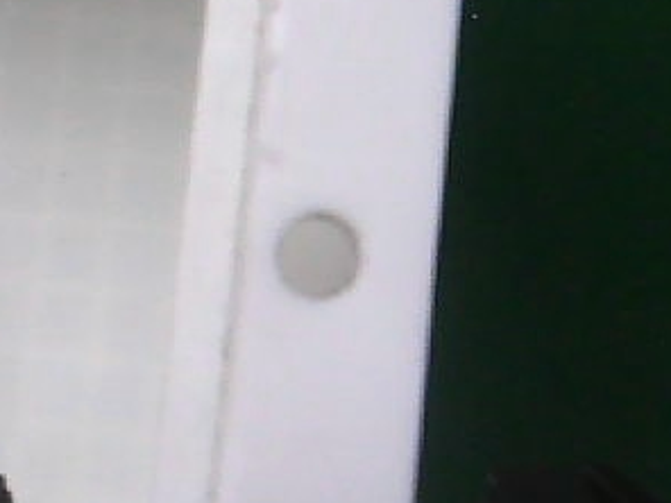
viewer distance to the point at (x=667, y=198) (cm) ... 32
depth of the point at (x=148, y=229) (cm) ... 29
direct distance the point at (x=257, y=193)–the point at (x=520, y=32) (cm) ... 24
